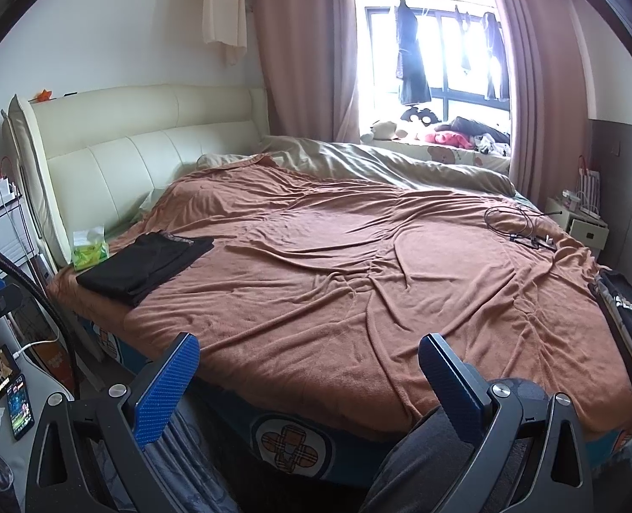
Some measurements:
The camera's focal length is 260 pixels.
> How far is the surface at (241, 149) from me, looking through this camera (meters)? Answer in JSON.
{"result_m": 1.54}
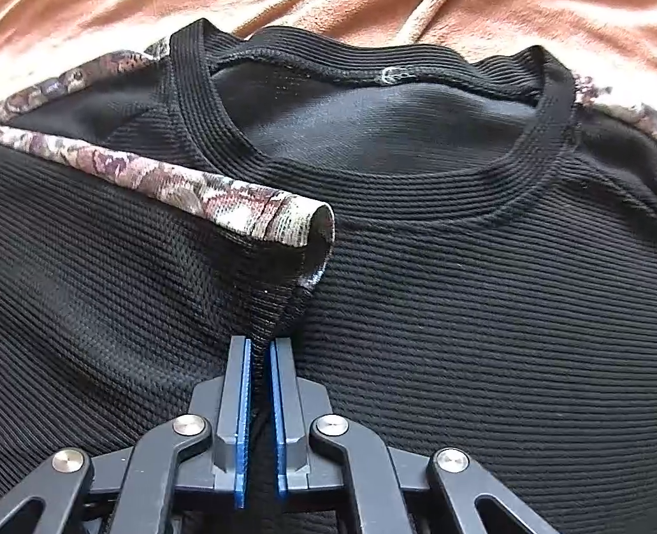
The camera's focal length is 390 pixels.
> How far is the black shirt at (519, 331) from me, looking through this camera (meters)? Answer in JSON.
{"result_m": 0.13}
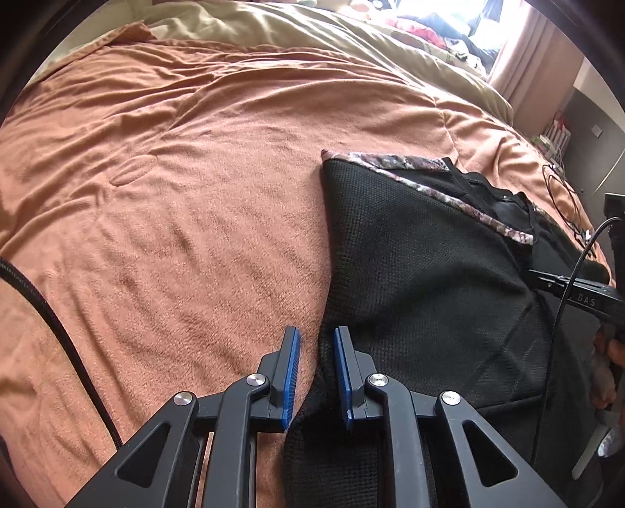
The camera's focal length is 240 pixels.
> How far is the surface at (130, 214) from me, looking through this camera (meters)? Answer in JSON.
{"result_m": 0.13}
